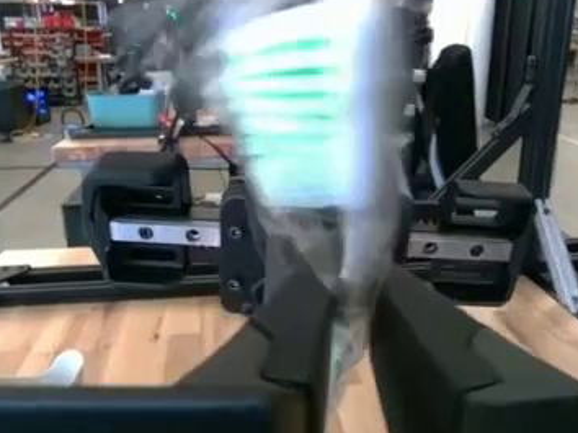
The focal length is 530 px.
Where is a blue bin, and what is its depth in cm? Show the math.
Position in the image: (121, 111)
Edges: (88, 110), (162, 110)
Span in pixels = 162 - 88 = 74 px
True span: about 25.7 cm
Distance = focal length * true span / span in pixels = 530 * 25.7 / 74 = 184.1 cm
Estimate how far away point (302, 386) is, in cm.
6.0
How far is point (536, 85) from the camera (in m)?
0.668
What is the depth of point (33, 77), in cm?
516.8
